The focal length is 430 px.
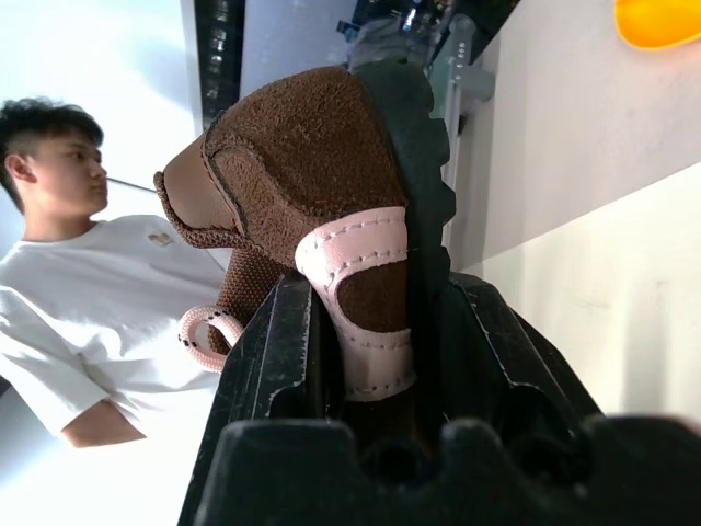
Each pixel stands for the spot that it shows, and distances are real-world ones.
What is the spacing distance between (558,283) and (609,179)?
0.09 metres

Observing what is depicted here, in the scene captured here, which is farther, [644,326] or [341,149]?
[644,326]

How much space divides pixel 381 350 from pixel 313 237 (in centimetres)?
2.4

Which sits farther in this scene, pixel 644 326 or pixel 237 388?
pixel 644 326

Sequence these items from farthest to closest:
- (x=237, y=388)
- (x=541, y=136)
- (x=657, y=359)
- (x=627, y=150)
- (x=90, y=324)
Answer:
(x=90, y=324) > (x=541, y=136) > (x=627, y=150) > (x=657, y=359) > (x=237, y=388)

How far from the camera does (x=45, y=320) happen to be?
0.78 metres

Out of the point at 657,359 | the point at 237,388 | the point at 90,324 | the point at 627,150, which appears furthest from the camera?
the point at 90,324

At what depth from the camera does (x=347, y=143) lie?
0.265ft

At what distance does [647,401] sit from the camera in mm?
251

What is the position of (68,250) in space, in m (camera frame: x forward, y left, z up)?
(0.840, 0.531, 0.026)

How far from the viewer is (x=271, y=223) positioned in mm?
83

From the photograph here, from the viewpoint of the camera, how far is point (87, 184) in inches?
34.16

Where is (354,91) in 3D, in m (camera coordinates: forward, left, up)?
(0.083, -0.002, 0.033)

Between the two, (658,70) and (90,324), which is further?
(90,324)

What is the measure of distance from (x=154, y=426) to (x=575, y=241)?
0.78m

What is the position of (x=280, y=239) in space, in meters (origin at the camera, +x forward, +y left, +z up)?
(0.083, 0.012, 0.005)

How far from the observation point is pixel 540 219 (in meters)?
0.40

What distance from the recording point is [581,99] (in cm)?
38.0

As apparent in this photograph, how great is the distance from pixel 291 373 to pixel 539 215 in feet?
1.29

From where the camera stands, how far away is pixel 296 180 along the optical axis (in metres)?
0.08

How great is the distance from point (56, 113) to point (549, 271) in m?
0.93

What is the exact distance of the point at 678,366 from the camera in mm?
239

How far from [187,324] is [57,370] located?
0.80 metres
